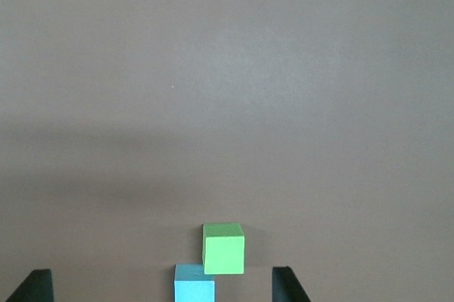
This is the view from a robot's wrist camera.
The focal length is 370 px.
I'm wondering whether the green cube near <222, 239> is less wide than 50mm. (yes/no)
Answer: no
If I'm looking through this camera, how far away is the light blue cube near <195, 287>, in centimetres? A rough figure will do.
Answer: 57cm
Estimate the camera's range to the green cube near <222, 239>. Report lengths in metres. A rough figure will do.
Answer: 0.56m
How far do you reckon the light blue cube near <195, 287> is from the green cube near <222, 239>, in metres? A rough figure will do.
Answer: 0.09m
